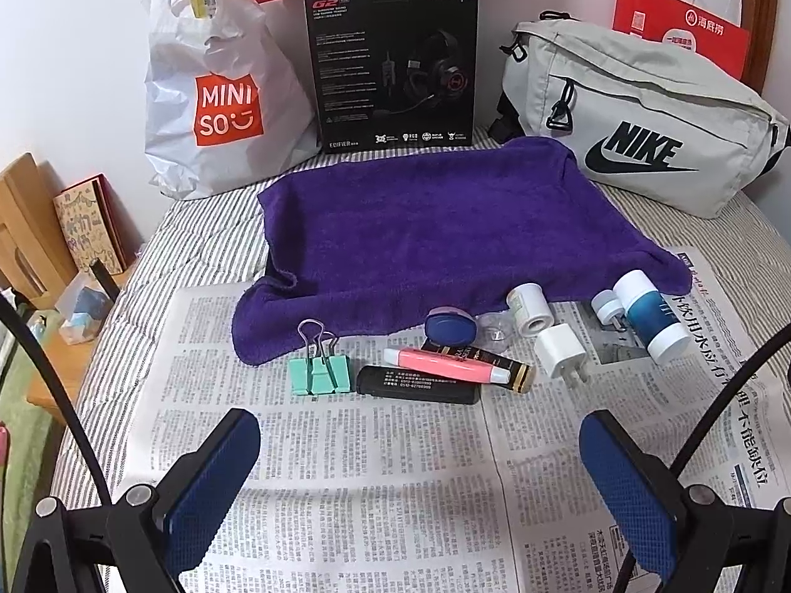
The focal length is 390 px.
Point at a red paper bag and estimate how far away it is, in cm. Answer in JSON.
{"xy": [682, 30], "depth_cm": 35.2}
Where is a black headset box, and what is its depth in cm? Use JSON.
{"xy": [391, 69], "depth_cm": 41.9}
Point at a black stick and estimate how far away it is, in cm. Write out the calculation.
Pixel: (421, 386)
Edge pixels: (355, 379), (480, 391)
Size in pixels = sqrt((480 - 355)**2 + (391 - 379)**2) = 126 px
True size ~ 8.4 cm
Depth = focal length * true size / size in pixels = 390 * 8.4 / 126 = 26.0 cm
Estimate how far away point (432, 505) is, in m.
0.200
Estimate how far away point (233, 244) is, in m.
0.380
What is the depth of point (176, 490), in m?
0.064
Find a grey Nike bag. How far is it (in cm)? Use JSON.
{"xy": [646, 118], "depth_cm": 35.8}
